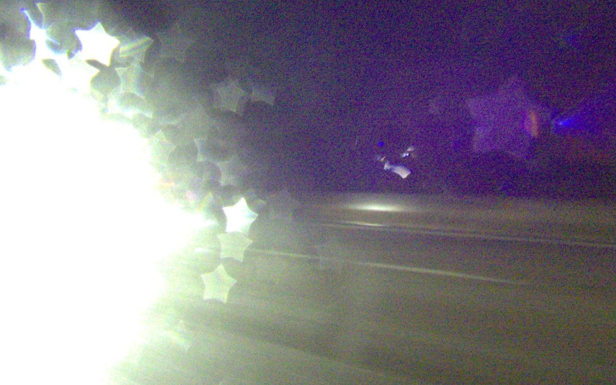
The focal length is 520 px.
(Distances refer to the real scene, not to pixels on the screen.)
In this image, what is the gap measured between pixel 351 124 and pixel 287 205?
3241cm

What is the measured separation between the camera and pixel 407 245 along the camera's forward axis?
9919mm

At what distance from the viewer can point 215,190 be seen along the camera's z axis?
16.6 m

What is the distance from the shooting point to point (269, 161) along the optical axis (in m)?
52.3

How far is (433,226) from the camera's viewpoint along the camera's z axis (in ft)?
40.2

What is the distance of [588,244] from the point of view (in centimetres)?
998

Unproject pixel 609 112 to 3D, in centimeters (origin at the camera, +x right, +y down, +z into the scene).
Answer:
(1834, -481, 3370)

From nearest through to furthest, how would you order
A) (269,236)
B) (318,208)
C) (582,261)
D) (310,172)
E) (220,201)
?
(582,261) → (269,236) → (318,208) → (220,201) → (310,172)

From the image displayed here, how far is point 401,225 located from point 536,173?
3.08 metres

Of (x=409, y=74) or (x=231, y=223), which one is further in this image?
(x=409, y=74)

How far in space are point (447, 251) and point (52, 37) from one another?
27.4 feet

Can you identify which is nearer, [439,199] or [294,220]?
[439,199]

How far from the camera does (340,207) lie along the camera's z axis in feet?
45.6

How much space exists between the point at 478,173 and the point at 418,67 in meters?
31.5

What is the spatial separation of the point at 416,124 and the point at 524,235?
107ft

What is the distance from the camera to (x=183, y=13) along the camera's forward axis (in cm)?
170

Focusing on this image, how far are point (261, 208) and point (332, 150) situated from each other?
103ft

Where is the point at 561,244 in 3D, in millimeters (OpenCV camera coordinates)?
(4531, 896, 9947)

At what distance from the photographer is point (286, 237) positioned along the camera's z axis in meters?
10.7

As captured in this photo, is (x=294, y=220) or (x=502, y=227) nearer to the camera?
(x=502, y=227)

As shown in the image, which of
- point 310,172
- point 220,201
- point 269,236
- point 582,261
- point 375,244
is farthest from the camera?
point 310,172

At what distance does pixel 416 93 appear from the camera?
1695 inches

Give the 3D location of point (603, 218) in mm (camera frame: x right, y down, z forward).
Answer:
(5640, 463, 10686)
